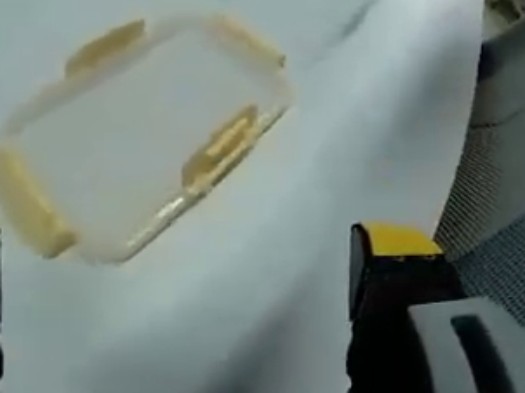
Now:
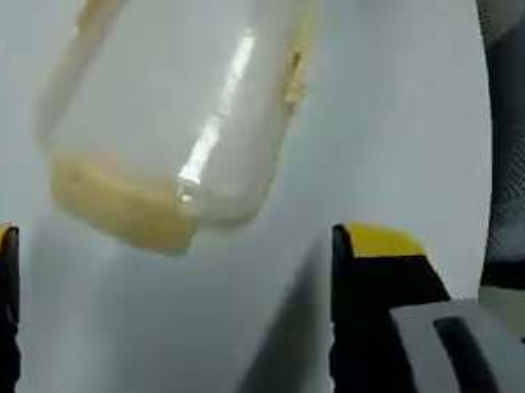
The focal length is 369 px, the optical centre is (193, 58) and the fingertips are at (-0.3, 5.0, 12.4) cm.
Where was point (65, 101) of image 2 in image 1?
[33, 116]
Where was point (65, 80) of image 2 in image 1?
[42, 103]
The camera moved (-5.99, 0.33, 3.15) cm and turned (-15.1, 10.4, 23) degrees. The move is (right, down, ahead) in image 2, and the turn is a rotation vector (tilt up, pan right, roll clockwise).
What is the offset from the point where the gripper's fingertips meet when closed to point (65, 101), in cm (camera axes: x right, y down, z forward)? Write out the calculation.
Same point in image 1: (33, 116)
Lens distortion: significant, but it mostly cancels in the depth
Corrected for the turn = (33, 116) rotated by (15.1, -10.4, -23) degrees = (-27, 97)
Shift in x = -27 - 65 = -92 px
Pixels from centre = -27 - 193 = -220 px
Depth = (focal length * move right - pixels from centre * move ahead) / shift = (369 * (-5.99) - (-220) * 3.15) / (-92) = (-2210.31 - (-693)) / (-92) = -1517.31 / (-92) = 16.5 cm
Right of the camera ≈ -6.0 cm
Down from the camera ≈ 2.0 cm
Offset = (right, down, depth) - fingertips = (-6.0, 2.0, 16.5) - (-0.3, 5.0, 12.4) = (-5.7, -3.0, 4.1) cm
Between the fingers? no
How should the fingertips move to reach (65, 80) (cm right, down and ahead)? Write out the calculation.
Same point in image 1: (42, 103)
Lens distortion: small
Corrected for the turn = (42, 103) rotated by (15.1, -10.4, -23) degrees = (-25, 81)
Shift in x = -25 - 65 = -90 px
Pixels from centre = -25 - 193 = -218 px
Depth = (focal length * move right - pixels from centre * move ahead) / shift = (369 * (-5.99) - (-218) * 3.15) / (-90) = (-2210.31 - (-686.7)) / (-90) = -1523.61 / (-90) = 16.9 cm
Right of the camera ≈ -6.1 cm
Down from the camera ≈ 1.1 cm
Offset = (right, down, depth) - fingertips = (-6.1, 1.1, 16.9) - (-0.3, 5.0, 12.4) = (-5.8, -3.9, 4.5) cm
Between the fingers? no
